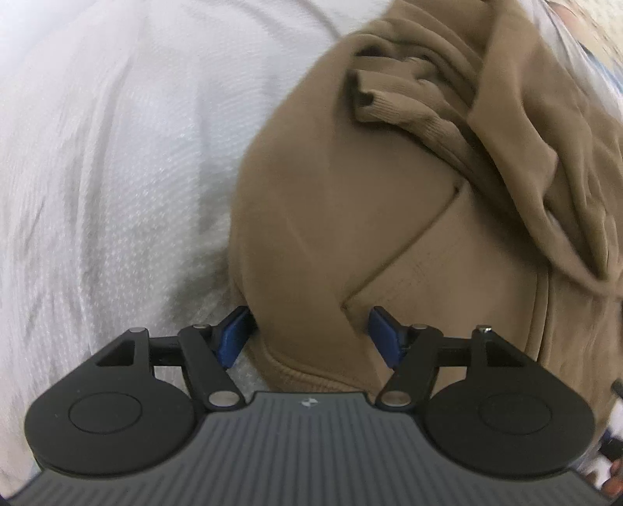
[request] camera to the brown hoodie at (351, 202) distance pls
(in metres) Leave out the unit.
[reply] 0.186
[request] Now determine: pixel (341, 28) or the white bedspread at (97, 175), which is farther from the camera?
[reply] pixel (341, 28)
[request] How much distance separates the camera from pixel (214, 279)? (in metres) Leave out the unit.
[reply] 0.183
